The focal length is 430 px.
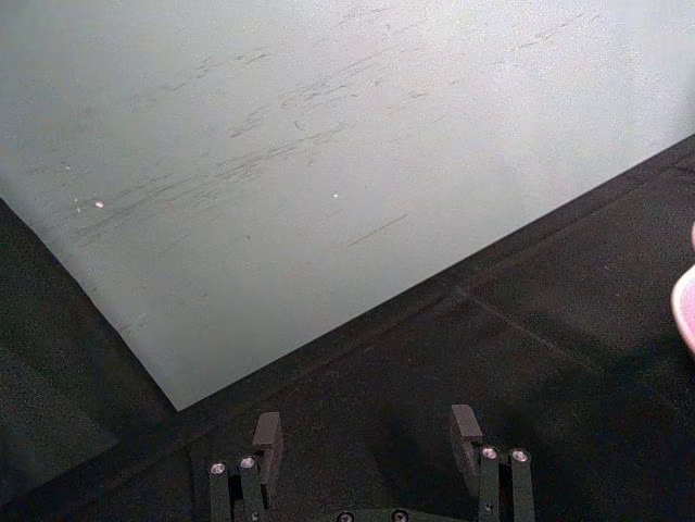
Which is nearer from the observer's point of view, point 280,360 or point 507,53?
point 280,360

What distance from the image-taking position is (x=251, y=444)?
1.097 feet

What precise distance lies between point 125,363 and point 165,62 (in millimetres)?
423

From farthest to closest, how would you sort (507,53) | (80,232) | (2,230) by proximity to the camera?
1. (507,53)
2. (80,232)
3. (2,230)

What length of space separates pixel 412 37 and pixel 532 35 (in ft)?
0.77

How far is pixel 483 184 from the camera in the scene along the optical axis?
79.8 cm

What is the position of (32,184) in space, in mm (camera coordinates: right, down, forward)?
(-419, -92, 559)

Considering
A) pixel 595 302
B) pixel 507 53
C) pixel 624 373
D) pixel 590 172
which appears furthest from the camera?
pixel 590 172

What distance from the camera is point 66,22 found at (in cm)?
52.3

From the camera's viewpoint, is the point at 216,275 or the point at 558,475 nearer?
the point at 558,475

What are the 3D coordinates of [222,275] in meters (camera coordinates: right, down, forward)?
(-0.202, 0.034, 0.679)

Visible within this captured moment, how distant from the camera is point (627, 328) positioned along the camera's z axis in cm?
30.8

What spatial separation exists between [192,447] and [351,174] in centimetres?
47.4

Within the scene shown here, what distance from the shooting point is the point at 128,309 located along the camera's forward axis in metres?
0.65

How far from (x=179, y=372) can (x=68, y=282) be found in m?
0.23

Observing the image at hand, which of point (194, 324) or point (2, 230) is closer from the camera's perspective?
point (2, 230)

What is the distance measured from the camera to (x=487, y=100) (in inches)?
29.51

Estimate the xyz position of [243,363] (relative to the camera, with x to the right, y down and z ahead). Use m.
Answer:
(-0.182, 0.188, 0.735)

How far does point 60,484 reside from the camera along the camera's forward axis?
1.249 ft

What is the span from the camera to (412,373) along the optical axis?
1.111ft

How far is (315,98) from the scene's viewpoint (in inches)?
25.61

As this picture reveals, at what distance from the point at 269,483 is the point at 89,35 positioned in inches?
23.92

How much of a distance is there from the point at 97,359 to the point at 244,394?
31.4 centimetres
